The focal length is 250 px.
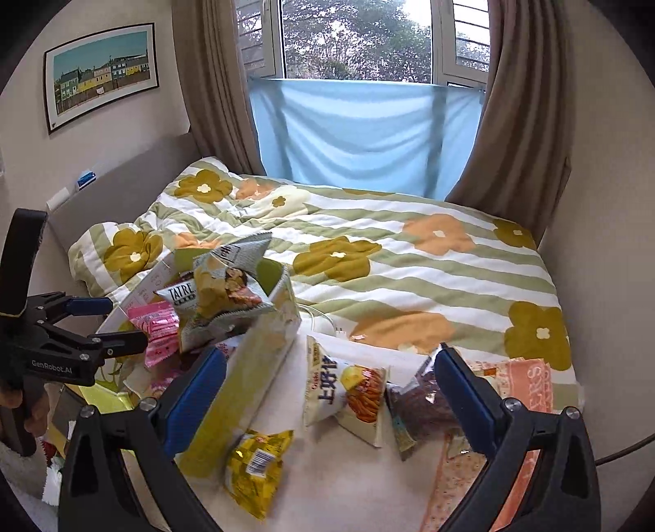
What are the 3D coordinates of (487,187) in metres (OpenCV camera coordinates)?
(0.807, -0.469, 1.018)

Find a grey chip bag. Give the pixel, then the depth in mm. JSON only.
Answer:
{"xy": [223, 287], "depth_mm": 233}

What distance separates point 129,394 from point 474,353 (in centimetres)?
75.3

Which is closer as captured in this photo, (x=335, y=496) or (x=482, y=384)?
(x=482, y=384)

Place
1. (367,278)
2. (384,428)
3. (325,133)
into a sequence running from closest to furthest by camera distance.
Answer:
(384,428) → (367,278) → (325,133)

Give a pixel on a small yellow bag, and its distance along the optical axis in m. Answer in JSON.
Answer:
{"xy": [256, 463], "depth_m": 0.211}

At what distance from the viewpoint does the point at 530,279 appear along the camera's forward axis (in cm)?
68.4

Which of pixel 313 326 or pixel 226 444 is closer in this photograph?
pixel 226 444

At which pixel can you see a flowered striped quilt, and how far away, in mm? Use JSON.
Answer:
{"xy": [389, 262], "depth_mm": 801}

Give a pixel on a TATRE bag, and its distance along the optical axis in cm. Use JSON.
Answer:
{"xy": [180, 293], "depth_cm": 27.9}

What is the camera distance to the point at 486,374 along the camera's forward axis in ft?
0.972

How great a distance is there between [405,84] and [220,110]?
1049 mm

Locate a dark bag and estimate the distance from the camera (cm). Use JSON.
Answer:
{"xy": [422, 405], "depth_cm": 23.7}

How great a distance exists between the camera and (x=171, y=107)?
1075mm

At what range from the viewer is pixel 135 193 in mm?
969

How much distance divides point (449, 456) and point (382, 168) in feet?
4.600

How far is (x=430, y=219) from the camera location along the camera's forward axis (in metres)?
0.963

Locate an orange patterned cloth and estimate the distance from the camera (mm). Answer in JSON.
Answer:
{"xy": [528, 381], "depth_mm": 290}

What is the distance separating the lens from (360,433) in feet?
0.876

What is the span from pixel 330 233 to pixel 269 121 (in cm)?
96.9

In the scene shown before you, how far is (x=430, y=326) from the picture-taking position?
0.613 metres

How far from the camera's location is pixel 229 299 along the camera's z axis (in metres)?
0.233

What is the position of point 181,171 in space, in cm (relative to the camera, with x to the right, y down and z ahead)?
(-88.0, -65.9, 122.6)
